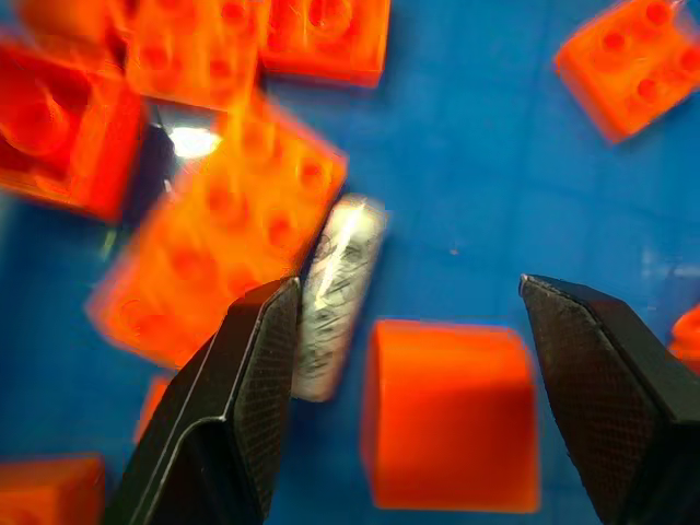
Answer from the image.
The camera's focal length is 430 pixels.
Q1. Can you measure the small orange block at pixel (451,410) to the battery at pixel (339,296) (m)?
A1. 0.04

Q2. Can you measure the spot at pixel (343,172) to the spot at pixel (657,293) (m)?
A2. 0.10

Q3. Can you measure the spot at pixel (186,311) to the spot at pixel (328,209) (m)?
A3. 0.04

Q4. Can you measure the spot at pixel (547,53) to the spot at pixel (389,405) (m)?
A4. 0.12

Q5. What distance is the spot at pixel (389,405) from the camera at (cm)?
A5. 8

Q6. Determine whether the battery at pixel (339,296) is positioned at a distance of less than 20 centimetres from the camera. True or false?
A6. true

